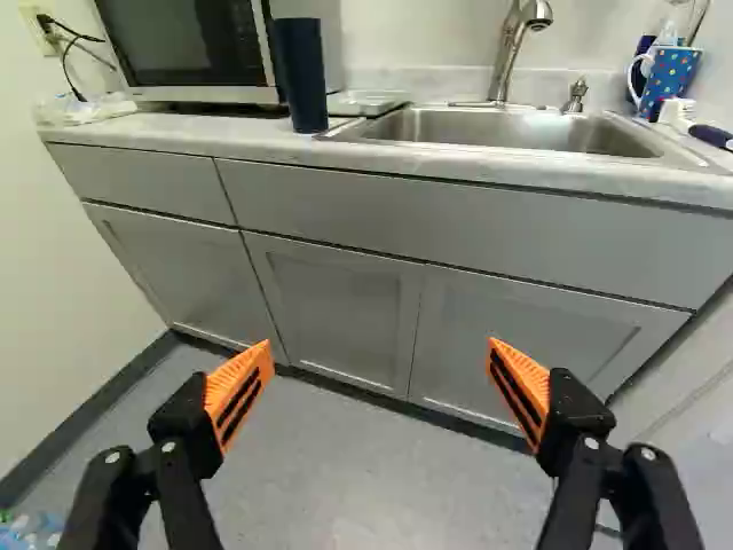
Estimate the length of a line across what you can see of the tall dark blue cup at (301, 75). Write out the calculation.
Real size ≈ 7.7 cm
Endpoints: (281, 77), (323, 73)
Size in pixels = √((323 − 281)² + (77 − 73)²) = 42 px
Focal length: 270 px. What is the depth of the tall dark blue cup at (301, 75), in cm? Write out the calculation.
Depth = focal length × real size / size in pixels = 270 × 7.7 / 42 = 49.5 cm
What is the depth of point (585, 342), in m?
0.545
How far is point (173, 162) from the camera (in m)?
0.591
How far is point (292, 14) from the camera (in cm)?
60.5
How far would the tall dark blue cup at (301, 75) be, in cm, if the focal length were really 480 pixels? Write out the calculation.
Depth = focal length × real size / size in pixels = 480 × 7.7 / 42 = 88.0 cm
